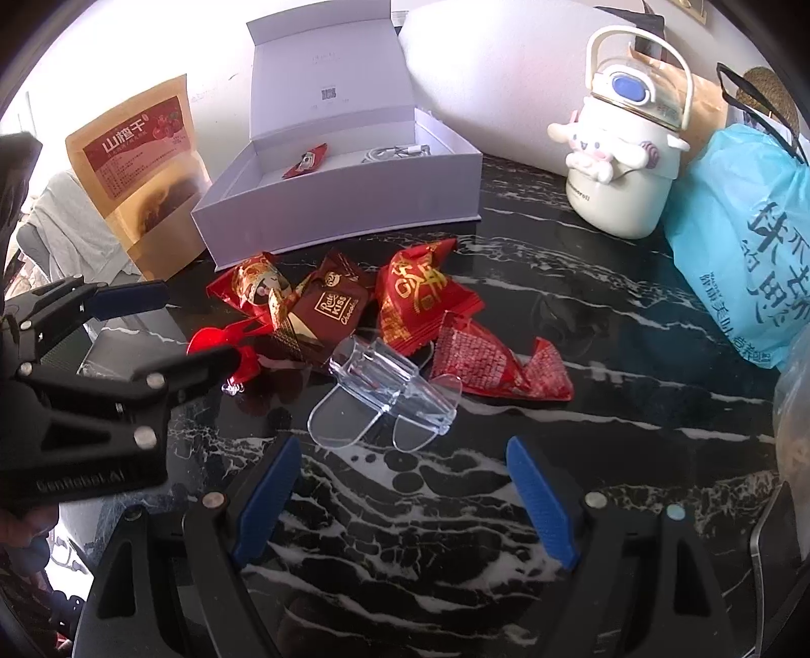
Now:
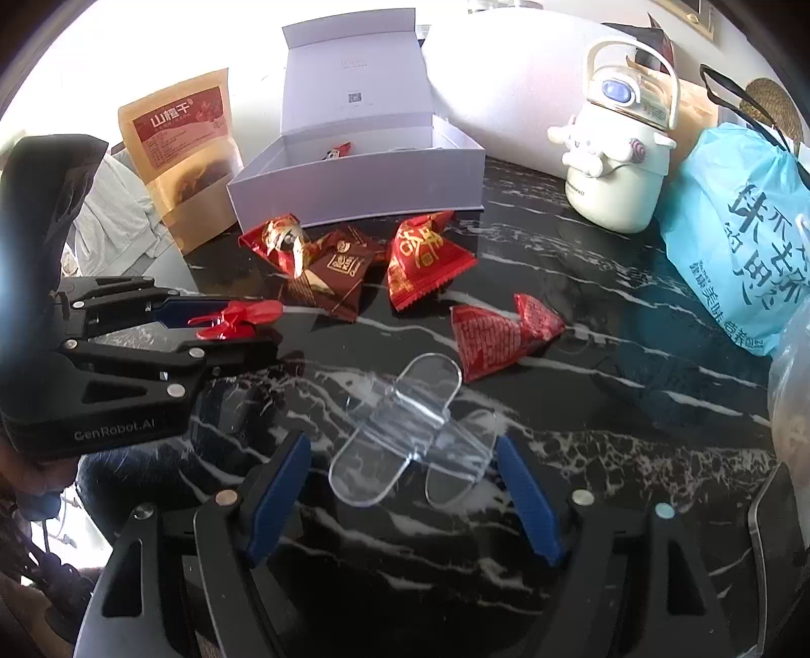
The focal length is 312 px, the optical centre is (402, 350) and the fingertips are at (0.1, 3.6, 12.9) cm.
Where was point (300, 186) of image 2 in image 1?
[275, 207]
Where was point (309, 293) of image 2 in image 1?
[295, 344]
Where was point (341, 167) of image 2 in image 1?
[320, 183]
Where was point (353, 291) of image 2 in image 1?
[345, 342]
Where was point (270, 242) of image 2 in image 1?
[242, 293]
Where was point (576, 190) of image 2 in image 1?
[580, 194]
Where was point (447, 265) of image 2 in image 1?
[451, 309]
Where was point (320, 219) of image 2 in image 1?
[301, 241]
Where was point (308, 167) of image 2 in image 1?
[281, 186]
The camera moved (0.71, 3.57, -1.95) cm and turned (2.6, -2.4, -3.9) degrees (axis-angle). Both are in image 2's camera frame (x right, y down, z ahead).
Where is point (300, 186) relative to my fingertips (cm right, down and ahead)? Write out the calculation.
Same point in image 1: (275, 207)
Lens distortion: too large to triangulate
Depth by eye: about 22.1 cm
Right of the camera: about -8.4 cm
Down from the camera: about -13.5 cm
From the fingertips = (right, down, depth) - fingertips = (-8.4, -13.5, 22.1) - (0.1, 3.6, 12.9) = (-8.5, -17.1, 9.2) cm
Would closing now pinch that exact spot? no
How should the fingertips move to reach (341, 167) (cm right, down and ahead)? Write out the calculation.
Same point in image 1: (320, 183)
Lens distortion: too large to triangulate
Depth by eye: about 21.4 cm
Right of the camera: about -4.8 cm
Down from the camera: about -14.5 cm
From the fingertips = (right, down, depth) - fingertips = (-4.8, -14.5, 21.4) - (0.1, 3.6, 12.9) = (-4.9, -18.1, 8.5) cm
Would closing now pinch that exact spot? no
